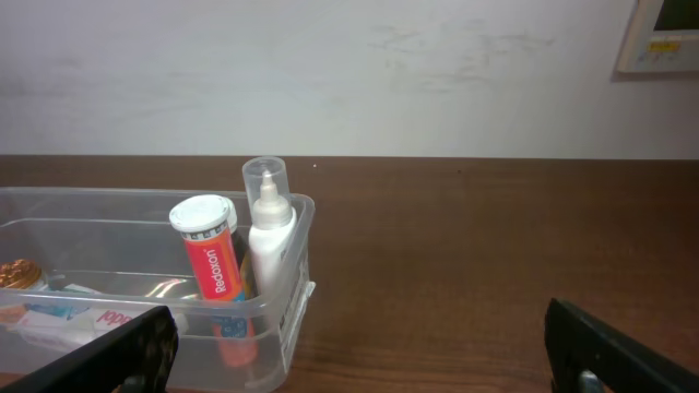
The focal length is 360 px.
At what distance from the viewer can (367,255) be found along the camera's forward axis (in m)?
0.390

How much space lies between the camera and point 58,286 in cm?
36.5

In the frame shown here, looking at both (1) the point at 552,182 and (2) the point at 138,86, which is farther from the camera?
(2) the point at 138,86

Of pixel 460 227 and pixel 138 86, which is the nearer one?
pixel 460 227

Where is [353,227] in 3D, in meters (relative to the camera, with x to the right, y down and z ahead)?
(0.009, 0.040, 0.438)

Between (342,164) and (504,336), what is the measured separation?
1.255ft

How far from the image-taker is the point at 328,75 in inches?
22.71

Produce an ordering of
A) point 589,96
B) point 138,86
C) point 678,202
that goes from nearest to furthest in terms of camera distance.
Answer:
point 678,202 → point 589,96 → point 138,86

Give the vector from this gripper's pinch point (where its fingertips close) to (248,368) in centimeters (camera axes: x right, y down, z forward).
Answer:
(-6.6, 8.3, 14.5)

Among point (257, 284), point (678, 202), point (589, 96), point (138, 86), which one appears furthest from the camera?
point (138, 86)

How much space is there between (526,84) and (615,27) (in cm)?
12.8

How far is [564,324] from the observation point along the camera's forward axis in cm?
8.0

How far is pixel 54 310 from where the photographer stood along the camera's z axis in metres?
0.241

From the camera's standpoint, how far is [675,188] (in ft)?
1.623

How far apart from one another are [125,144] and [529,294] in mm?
709

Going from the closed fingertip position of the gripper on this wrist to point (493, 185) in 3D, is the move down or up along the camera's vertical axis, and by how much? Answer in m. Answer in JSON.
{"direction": "up", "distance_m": 0.050}

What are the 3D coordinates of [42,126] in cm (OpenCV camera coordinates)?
(-57.9, -13.2, 66.7)

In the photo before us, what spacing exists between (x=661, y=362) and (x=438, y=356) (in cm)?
24.0

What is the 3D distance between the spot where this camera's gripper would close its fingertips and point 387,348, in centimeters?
21.5

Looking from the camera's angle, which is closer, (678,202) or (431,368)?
(431,368)

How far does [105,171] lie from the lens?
611mm

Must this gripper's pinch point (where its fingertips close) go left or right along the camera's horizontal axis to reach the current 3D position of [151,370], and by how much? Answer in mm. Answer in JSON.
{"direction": "left", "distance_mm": 44}

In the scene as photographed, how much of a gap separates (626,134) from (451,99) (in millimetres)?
285

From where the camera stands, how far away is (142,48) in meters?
0.583

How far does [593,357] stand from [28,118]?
0.896 metres

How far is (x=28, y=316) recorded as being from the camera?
24.5cm

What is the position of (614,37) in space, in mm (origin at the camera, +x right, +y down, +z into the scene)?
(381, -224, 498)
